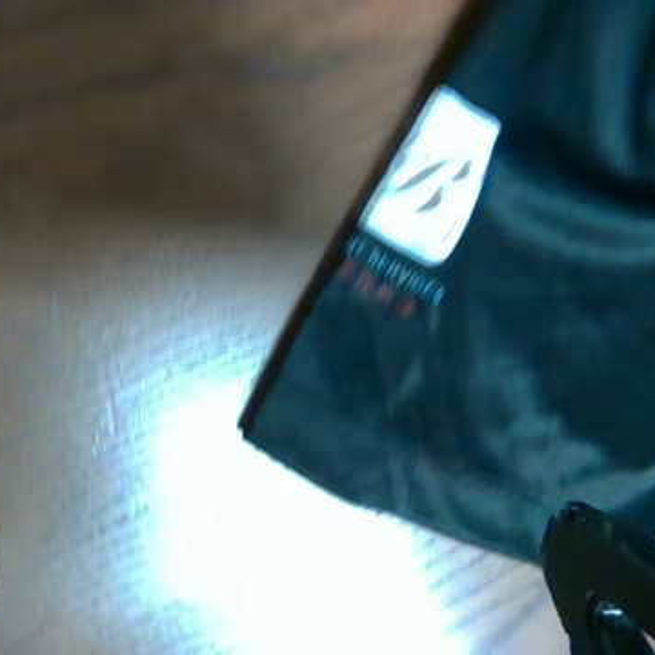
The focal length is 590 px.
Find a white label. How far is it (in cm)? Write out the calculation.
Location: (417, 211)
Endpoints: (397, 250), (477, 110)
Apparent size = sqrt((477 - 397)^2 + (250 - 110)^2) = 161 px
Actual size: about 4.2 cm
Depth = focal length * actual size / apparent size = 590 * 4.2 / 161 = 15.4 cm
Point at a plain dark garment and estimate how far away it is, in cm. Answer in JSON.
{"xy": [643, 273], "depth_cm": 18.0}
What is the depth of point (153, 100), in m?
0.13
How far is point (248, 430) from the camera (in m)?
0.16
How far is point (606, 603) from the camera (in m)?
0.08
